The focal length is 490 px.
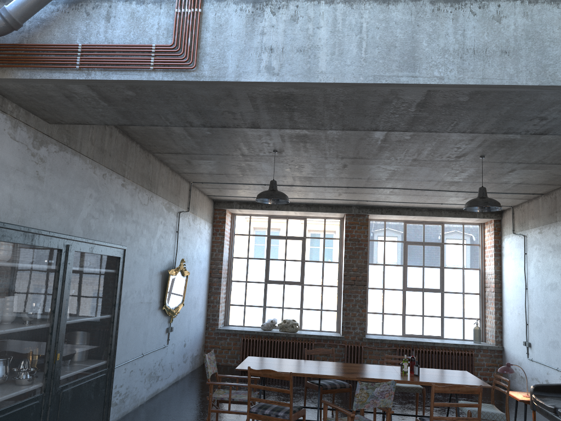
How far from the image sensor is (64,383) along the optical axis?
421 centimetres

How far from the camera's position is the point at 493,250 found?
11.3 meters

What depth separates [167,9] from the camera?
145 inches

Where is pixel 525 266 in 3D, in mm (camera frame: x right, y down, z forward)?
(4939, 1123, 9809)

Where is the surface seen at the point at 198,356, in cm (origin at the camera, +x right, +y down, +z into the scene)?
(-186, 328, 1096)

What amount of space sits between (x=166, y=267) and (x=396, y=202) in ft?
17.3

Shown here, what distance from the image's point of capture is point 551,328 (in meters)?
8.61

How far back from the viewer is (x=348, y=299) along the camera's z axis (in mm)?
11398

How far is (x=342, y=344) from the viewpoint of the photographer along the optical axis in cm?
1111

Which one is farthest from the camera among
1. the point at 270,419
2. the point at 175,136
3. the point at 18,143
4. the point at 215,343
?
the point at 215,343

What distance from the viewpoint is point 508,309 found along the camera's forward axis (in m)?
10.7

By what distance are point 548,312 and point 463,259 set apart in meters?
3.34

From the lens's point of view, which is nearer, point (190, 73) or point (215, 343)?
point (190, 73)

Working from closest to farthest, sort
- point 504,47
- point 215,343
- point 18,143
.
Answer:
point 504,47 < point 18,143 < point 215,343

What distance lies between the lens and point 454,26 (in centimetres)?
346

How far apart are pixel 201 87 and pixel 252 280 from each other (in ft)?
30.1

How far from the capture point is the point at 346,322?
37.1ft

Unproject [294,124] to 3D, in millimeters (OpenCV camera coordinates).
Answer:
(128, -785, 4449)

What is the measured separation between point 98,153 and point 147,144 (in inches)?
53.8

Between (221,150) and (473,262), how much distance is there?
25.3ft

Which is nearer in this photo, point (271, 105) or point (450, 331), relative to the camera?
point (271, 105)

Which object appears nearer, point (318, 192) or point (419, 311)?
point (318, 192)

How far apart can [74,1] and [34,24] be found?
356mm
